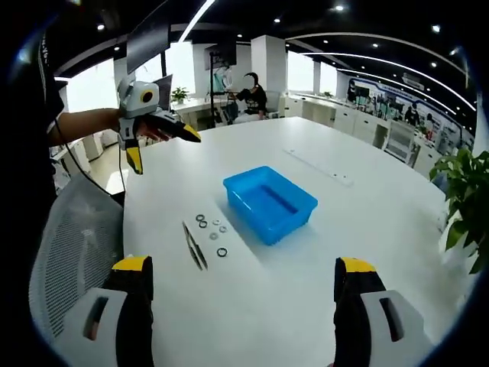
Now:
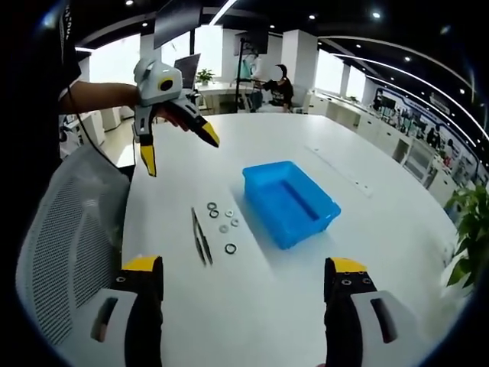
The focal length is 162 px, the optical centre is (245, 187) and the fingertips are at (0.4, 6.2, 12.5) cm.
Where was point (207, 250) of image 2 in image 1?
[201, 256]
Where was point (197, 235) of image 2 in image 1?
[190, 244]
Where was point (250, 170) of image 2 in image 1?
[230, 179]
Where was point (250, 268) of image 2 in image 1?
[242, 267]
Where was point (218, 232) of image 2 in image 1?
[209, 239]
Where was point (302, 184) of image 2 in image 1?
[280, 185]
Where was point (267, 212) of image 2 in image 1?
[250, 215]
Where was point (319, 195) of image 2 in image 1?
[296, 191]
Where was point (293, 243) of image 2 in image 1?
[277, 239]
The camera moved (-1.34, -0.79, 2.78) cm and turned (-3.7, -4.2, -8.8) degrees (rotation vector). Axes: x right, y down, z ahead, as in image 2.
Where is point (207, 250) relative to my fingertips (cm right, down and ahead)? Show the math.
Same point in image 1: (201, 256)
Lens distortion: too large to triangulate
Depth ≈ 23.2 cm
Right of the camera ≈ -5.9 cm
Down from the camera ≈ 9.7 cm
From the fingertips = (right, down, depth) − fingertips = (-5.9, 9.7, 23.2) − (0.4, 6.2, 12.5) = (-6.3, 3.5, 10.7) cm
Between the fingers? no
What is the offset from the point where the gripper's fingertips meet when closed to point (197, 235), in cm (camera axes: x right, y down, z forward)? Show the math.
Same point in image 1: (190, 244)
Lens distortion: too large to triangulate
Depth ≈ 25.1 cm
Right of the camera ≈ -7.9 cm
Down from the camera ≈ 7.9 cm
From the fingertips = (right, down, depth) − fingertips = (-7.9, 7.9, 25.1) − (0.4, 6.2, 12.5) = (-8.3, 1.7, 12.6) cm
Between the fingers? no
